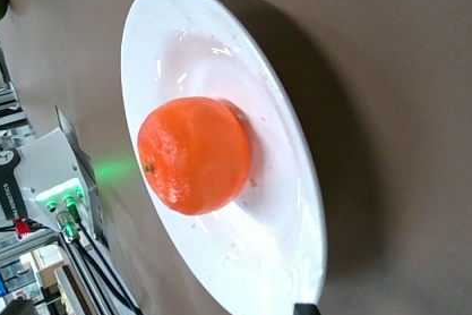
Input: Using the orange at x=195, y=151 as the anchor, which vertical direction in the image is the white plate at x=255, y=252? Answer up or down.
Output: Down.
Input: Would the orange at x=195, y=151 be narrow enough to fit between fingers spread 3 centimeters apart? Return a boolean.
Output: False
